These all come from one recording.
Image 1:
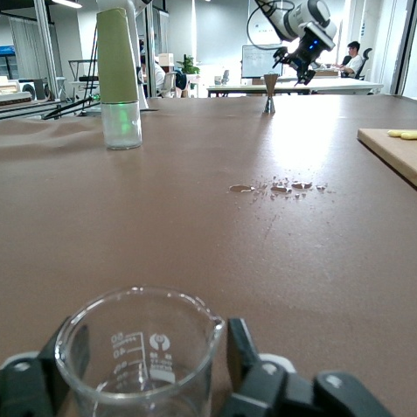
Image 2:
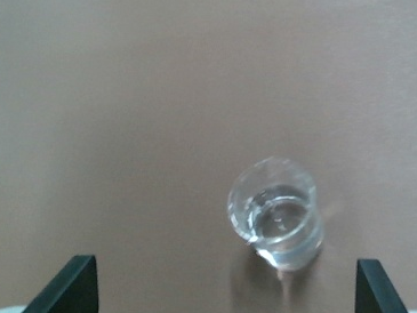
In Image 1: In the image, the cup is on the left.
